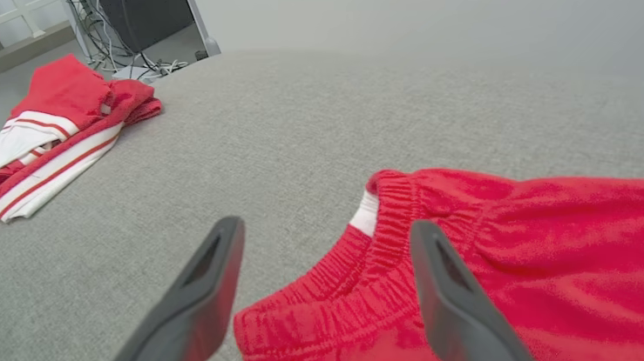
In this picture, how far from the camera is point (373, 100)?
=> 33.7 cm.
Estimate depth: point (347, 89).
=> 36.9 cm.
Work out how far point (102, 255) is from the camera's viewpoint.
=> 25.3 cm.
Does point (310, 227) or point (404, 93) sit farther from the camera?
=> Point (404, 93).
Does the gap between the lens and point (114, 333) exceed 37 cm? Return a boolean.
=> False
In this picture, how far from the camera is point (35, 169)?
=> 34.0 cm.
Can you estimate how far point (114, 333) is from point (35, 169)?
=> 20.6 cm.
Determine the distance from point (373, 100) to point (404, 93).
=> 2.5 cm.
